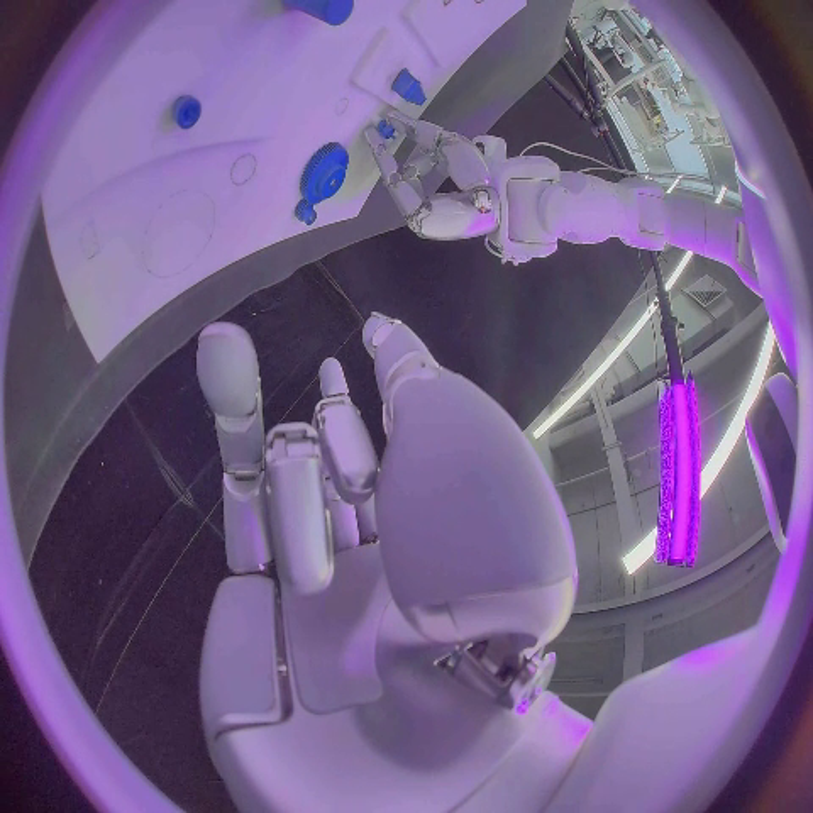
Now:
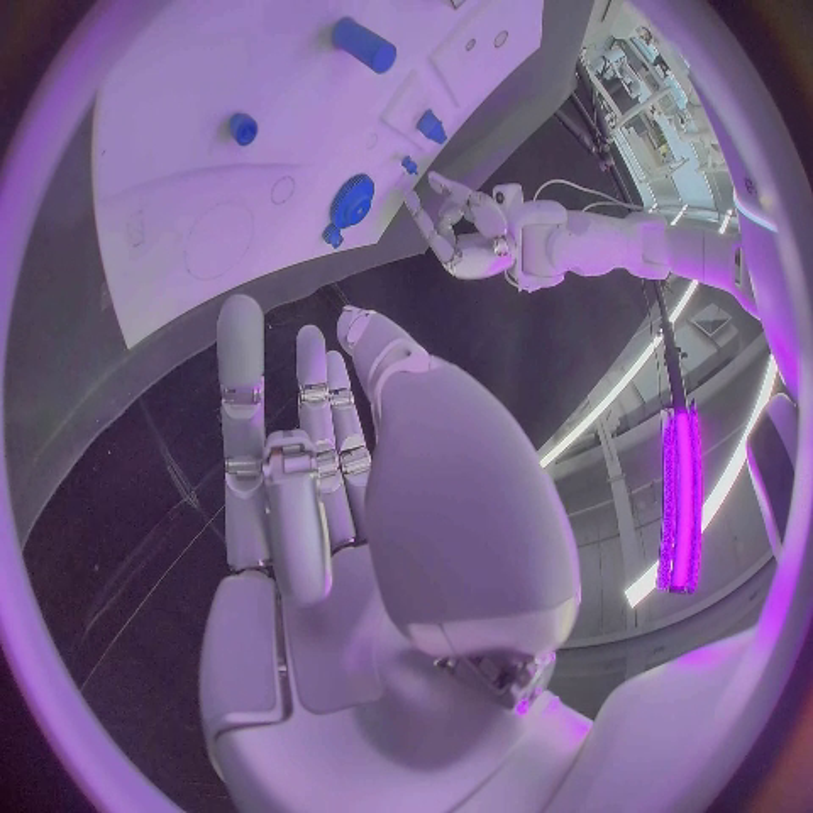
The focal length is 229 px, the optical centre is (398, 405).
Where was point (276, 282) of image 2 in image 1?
[249, 267]
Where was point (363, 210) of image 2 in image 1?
[337, 182]
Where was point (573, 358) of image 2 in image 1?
[566, 327]
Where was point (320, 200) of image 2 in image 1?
[288, 175]
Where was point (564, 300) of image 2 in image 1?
[557, 269]
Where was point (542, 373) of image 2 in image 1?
[535, 343]
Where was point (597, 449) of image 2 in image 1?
[591, 417]
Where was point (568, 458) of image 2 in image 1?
[563, 426]
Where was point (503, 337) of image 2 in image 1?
[495, 308]
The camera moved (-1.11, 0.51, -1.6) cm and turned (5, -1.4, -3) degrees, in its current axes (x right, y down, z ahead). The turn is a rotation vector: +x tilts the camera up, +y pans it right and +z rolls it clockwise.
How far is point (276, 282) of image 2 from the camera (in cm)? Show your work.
In image 1: (249, 267)
Lens distortion: too large to triangulate
Depth by eye ≈ 25.1 cm
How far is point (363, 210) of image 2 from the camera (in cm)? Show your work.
In image 1: (337, 182)
Lens distortion: too large to triangulate
Depth by eye ≈ 23.9 cm
